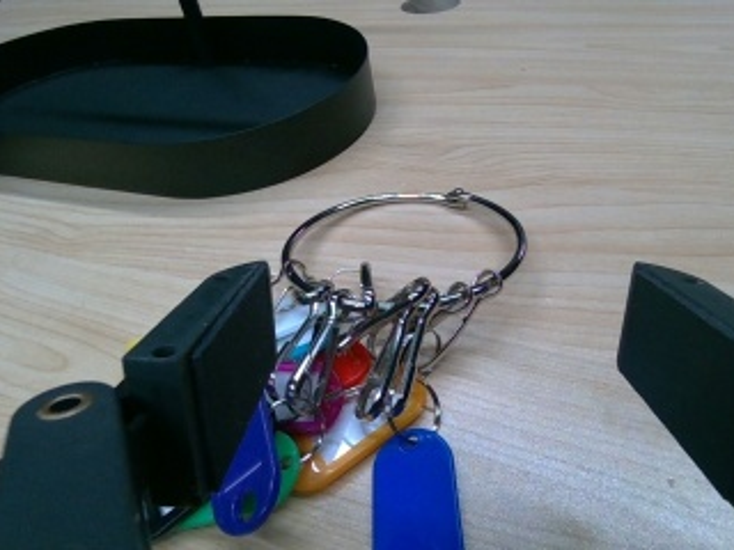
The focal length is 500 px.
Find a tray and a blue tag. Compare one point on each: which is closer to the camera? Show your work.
Tray: pixel (170, 108), depth: about 31.4 cm
Blue tag: pixel (416, 521), depth: about 11.8 cm
Compare the depths: 11.8 < 31.4
Answer: blue tag
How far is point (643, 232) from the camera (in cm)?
18.9
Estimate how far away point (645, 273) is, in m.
0.090
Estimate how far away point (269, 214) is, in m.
0.222
